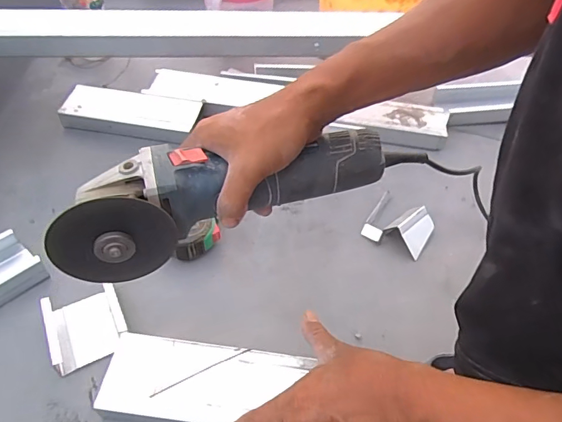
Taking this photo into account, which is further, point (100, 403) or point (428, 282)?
point (428, 282)

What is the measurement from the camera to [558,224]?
229mm

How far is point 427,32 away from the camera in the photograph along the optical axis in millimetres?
331

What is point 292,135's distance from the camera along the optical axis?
13.68 inches

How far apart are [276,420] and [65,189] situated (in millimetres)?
482

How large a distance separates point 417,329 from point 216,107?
47.3 cm

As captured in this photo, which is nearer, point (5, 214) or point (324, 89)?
point (324, 89)

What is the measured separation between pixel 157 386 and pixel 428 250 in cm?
37.7

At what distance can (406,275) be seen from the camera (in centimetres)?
56.0

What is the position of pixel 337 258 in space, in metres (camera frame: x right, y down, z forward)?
(0.074, 0.062, 0.577)

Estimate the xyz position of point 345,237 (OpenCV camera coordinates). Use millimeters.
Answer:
(88, 36, 600)

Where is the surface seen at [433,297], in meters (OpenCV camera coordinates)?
(0.186, 0.105, 0.536)

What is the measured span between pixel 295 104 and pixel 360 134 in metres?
0.10

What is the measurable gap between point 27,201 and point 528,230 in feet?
2.06

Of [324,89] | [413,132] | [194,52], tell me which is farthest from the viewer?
[413,132]

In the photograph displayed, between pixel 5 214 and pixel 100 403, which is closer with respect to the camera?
pixel 100 403

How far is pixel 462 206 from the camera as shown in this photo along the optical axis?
2.161ft

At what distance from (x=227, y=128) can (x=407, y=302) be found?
31.5cm

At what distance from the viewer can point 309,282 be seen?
550 mm

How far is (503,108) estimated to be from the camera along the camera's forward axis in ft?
2.51

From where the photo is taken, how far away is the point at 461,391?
0.980ft

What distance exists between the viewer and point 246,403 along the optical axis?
1.369ft

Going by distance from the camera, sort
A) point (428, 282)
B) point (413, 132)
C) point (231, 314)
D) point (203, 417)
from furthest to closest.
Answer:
point (413, 132) → point (428, 282) → point (231, 314) → point (203, 417)
